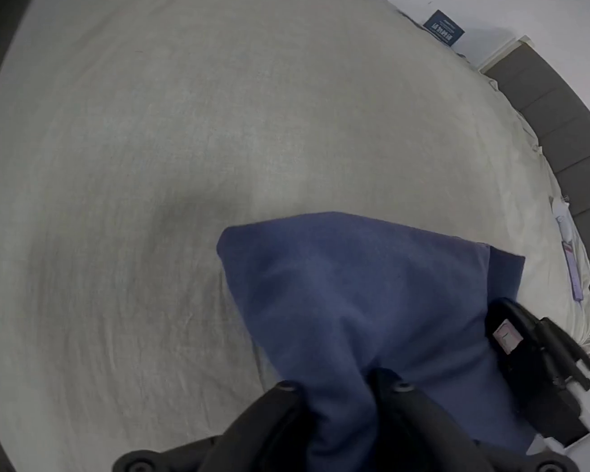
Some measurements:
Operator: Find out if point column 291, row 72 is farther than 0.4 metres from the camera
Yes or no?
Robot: no
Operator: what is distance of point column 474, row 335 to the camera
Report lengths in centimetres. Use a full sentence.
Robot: Relative to the camera, point column 474, row 335 sits at a depth of 13.8 centimetres.
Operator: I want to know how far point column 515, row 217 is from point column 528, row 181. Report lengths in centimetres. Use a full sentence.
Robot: The 3D distance between point column 515, row 217 and point column 528, row 181 comes to 22.2 centimetres.
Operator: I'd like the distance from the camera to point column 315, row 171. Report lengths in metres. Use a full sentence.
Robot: The estimated depth of point column 315, row 171 from the camera is 0.160 metres.
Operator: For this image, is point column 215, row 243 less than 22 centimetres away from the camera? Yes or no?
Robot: yes
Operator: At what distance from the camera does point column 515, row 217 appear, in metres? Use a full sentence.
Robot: From the viewpoint of this photo, point column 515, row 217 is 0.290 metres away.
